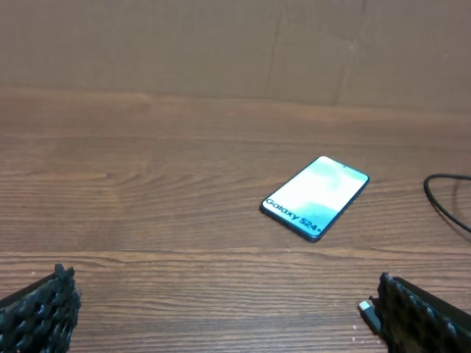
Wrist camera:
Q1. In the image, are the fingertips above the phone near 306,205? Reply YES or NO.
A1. NO

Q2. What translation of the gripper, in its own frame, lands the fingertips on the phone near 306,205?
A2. right 0.088 m, down 0.119 m and forward 0.245 m

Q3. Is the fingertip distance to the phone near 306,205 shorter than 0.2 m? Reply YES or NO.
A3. NO

